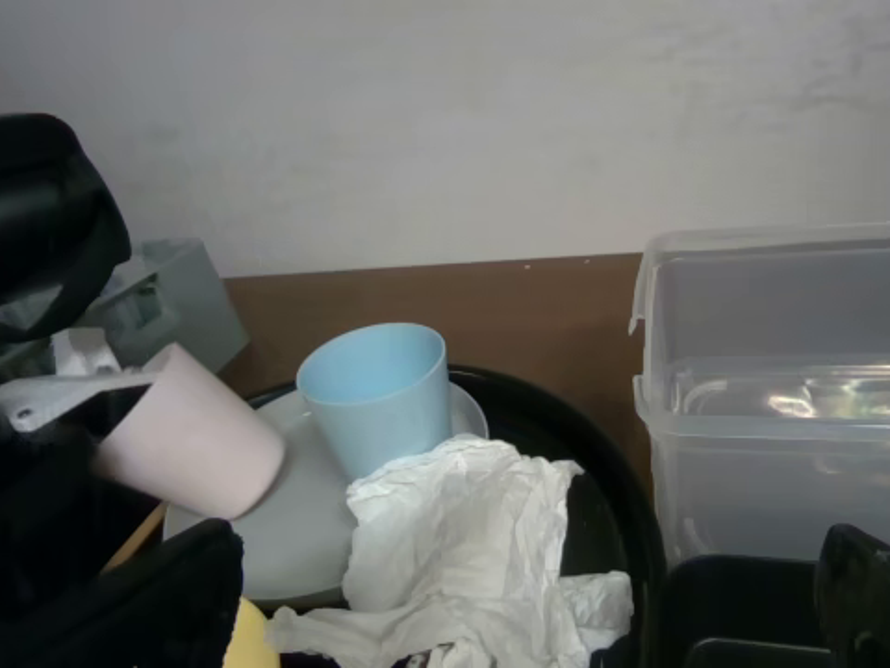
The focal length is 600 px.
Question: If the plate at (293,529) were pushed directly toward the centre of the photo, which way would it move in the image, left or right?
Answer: right

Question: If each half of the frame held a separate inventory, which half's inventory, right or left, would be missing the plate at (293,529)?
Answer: right

